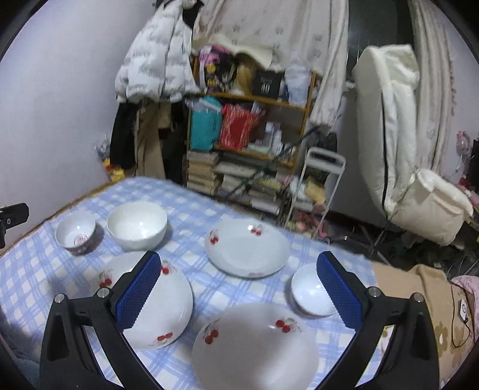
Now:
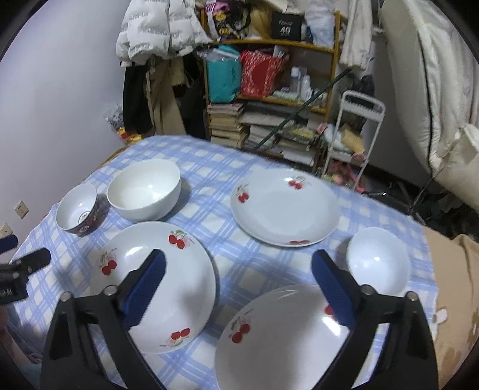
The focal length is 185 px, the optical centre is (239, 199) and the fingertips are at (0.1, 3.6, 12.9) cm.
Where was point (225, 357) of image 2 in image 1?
[200, 355]
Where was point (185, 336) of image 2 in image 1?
[168, 338]
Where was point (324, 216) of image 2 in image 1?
[277, 256]
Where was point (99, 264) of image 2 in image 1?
[98, 280]
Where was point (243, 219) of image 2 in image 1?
[213, 256]
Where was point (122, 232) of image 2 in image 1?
[116, 258]
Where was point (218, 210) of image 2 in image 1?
[194, 248]
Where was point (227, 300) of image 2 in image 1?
[201, 312]
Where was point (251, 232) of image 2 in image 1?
[219, 266]
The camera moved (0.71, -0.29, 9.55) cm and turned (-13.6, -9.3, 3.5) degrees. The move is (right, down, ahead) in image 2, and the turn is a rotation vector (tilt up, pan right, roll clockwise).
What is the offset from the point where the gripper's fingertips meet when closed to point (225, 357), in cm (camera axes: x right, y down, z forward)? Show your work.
Match in image 1: (200, 355)
Lens distortion: too large to triangulate
Depth by eye ≈ 14.8 cm
Right of the camera ≈ -1.5 cm
Down from the camera ≈ 17.4 cm
From the fingertips = (right, down, depth) − fingertips = (-1.5, 17.4, 14.8) − (0.1, 3.6, 12.9) = (-1.6, 13.8, 1.9) cm
If I closed now, would that point be between the fingertips? no
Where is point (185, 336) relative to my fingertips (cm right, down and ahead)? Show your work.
Match in image 1: (168, 338)
Lens distortion: too large to triangulate
Depth by eye ≈ 16.4 cm
Right of the camera ≈ -6.2 cm
Down from the camera ≈ 15.8 cm
From the fingertips = (right, down, depth) − fingertips = (-6.2, 15.8, 16.4) − (0.1, 3.6, 12.9) = (-6.3, 12.2, 3.5) cm
If I closed now, would that point be between the fingertips? no
